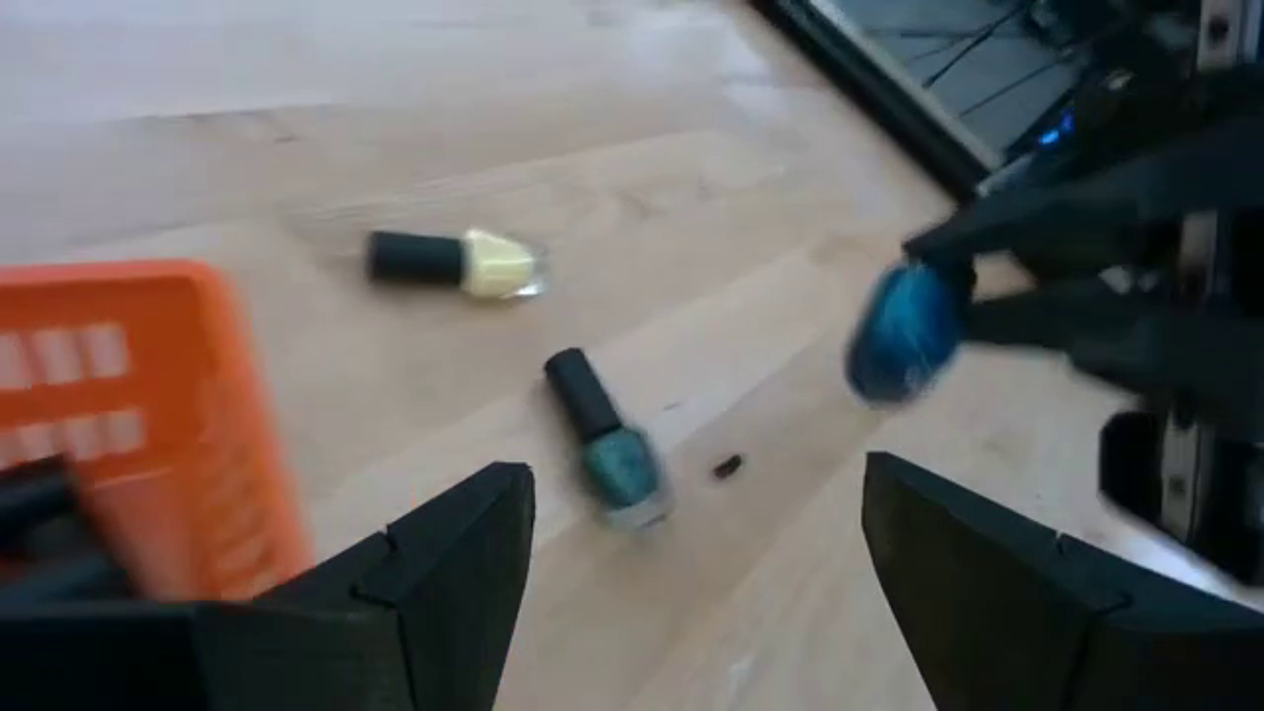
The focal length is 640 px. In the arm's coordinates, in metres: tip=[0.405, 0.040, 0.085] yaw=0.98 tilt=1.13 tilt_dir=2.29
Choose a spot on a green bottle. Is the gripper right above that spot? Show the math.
Green bottle: pixel (605, 443)
Going straight down, the gripper lands at: (513, 626)
Gap right in the image: about 0.016 m
Gap up in the image: about 0.053 m
Image right, in the arm's axes = (cos(yaw), sin(yaw)) = (cos(0.98), sin(0.98)) = (0.557, 0.830)
Image up, in the arm's axes = (-sin(yaw), cos(yaw)) = (-0.830, 0.557)
Move = gap right * image right + gap up * image up = 0.016 * (0.557, 0.830) + 0.053 * (-0.830, 0.557) = (-0.035, 0.043) m
New position = tip + move = (0.405, 0.040) + (-0.035, 0.043) = (0.370, 0.083) m
Distance to move = sqrt((-0.035)^2 + 0.043^2) = 0.055 m
Lined up (within 0.02 m)? 0.055 >= 0.02, so no
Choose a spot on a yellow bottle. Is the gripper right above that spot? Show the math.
Yellow bottle: pixel (455, 257)
Going straight down, the gripper lands at: (513, 626)
Gap right in the image: about -0.042 m
Gap up in the image: about 0.109 m
Image right, in the arm's axes = (cos(yaw), sin(yaw)) = (cos(0.98), sin(0.98)) = (0.557, 0.830)
Image up, in the arm's axes = (-sin(yaw), cos(yaw)) = (-0.830, 0.557)
Move = gap right * image right + gap up * image up = -0.042 * (0.557, 0.830) + 0.109 * (-0.830, 0.557) = (-0.114, 0.026) m
New position = tip + move = (0.405, 0.040) + (-0.114, 0.026) = (0.291, 0.066) m
Distance to move = sqrt((-0.114)^2 + 0.026^2) = 0.117 m
Lined up (within 0.02 m)? 0.117 >= 0.02, so no
